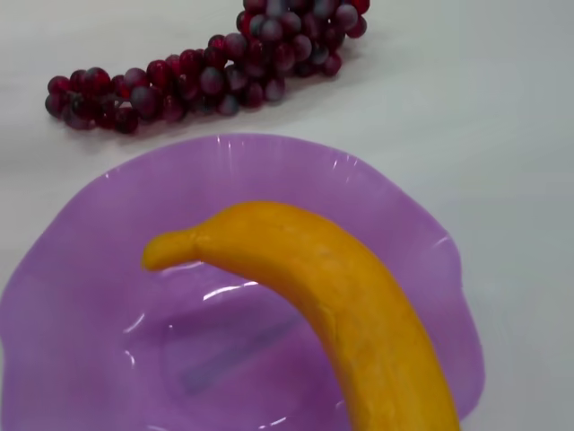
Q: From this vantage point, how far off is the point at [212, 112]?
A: Approx. 42.3cm
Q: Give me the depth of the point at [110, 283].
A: Approx. 29.0cm
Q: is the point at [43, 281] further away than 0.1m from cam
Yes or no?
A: Yes
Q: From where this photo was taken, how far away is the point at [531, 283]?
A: Approx. 32.7cm
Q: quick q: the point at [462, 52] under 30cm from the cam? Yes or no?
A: No
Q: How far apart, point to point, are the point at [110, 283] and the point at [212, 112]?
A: Approx. 18.0cm
